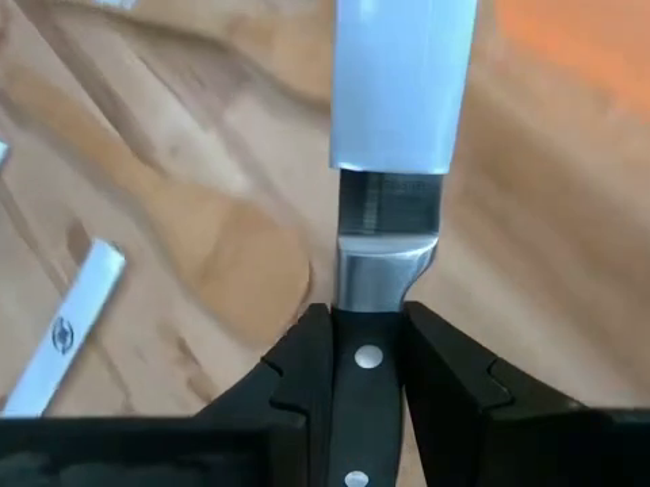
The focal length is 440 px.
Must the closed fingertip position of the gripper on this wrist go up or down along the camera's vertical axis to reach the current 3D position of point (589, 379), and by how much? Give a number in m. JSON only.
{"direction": "down", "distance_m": 0.040}

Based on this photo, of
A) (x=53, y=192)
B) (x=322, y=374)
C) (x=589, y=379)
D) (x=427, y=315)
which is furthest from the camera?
(x=53, y=192)

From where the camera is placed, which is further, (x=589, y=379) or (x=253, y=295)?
(x=253, y=295)

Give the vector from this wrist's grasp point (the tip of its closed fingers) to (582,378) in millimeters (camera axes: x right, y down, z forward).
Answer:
(100, 39, 79)

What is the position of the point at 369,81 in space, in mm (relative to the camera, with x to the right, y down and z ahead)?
(9, -34, 92)

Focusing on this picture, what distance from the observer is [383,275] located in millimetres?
100

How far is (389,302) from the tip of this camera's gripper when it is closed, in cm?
1.0

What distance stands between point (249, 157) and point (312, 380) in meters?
0.207

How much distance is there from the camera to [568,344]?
192 mm

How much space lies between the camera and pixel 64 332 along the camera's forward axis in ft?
0.850

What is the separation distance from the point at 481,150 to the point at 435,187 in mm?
136

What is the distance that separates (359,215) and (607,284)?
0.493 ft

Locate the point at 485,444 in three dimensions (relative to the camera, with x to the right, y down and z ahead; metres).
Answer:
(0.022, 0.027, 0.059)

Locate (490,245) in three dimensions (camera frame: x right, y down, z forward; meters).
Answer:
(0.079, 0.001, 0.209)

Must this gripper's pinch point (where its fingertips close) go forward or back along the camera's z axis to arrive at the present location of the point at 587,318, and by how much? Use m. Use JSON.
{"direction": "forward", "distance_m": 0.083}

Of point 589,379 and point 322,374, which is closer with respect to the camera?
point 322,374

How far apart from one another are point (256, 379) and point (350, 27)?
71mm

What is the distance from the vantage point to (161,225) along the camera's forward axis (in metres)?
0.265

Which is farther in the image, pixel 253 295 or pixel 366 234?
pixel 253 295

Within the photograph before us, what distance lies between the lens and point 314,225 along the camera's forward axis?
0.777 feet

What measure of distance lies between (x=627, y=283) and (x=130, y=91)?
1.007 feet

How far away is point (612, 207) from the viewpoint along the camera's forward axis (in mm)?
197

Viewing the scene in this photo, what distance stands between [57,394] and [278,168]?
7.48 inches

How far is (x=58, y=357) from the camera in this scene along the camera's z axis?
10.14 inches

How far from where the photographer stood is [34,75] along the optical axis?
1.058 feet

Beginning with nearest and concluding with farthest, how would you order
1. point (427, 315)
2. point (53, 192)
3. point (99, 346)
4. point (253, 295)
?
point (427, 315) → point (253, 295) → point (99, 346) → point (53, 192)

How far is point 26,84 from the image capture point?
1.058ft
